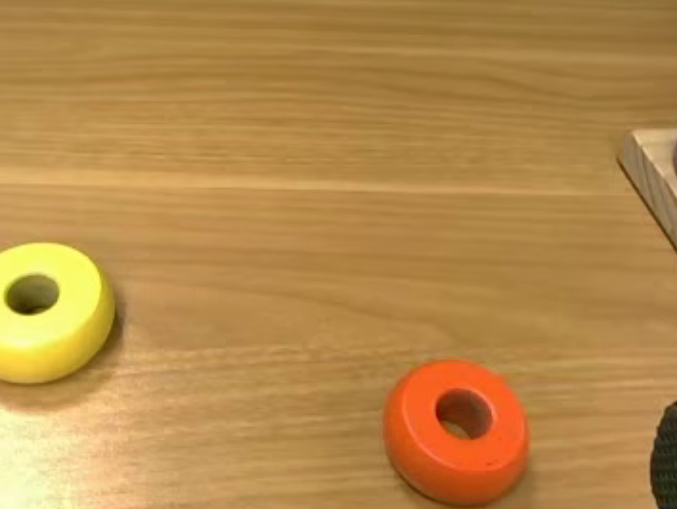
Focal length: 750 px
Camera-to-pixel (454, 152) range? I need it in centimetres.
34.2 centimetres
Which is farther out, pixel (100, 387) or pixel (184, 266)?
Pixel (184, 266)
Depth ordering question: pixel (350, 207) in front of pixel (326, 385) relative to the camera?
No
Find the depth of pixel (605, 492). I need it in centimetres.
23.8 centimetres
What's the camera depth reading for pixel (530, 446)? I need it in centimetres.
24.5 centimetres
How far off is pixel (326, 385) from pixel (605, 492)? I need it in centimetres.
9.1 centimetres
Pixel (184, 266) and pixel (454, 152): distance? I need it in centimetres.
13.8 centimetres
